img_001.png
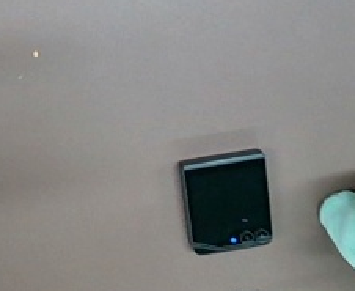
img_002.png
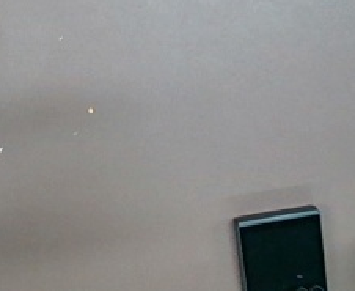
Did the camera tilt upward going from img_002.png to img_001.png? No
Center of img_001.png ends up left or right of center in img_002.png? Right
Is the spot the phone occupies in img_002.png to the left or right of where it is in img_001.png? Right
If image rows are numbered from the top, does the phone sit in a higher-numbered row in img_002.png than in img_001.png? Yes
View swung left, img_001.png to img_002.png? Yes
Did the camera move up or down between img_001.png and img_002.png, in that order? Up
